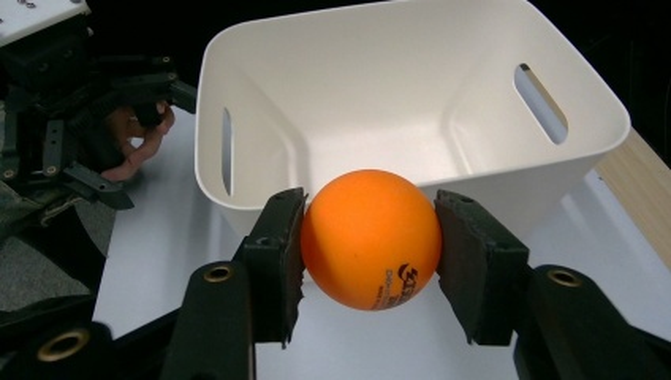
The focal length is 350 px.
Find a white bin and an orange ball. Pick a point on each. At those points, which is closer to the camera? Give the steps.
White bin: at (385, 86), depth ≈ 35.2 cm
Orange ball: at (371, 227), depth ≈ 7.2 cm
Comparison: 7.2 < 35.2
Closer: orange ball
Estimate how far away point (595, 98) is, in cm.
22.5
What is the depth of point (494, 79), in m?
0.329
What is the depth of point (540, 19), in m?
0.263
